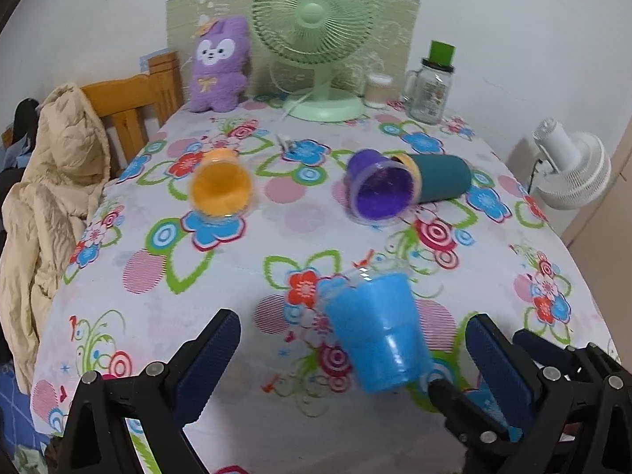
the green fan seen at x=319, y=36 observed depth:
344 mm
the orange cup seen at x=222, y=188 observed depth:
313 mm
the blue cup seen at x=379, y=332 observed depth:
162 mm
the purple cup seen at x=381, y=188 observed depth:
336 mm
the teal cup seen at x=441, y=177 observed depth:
323 mm
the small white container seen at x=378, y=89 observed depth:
549 mm
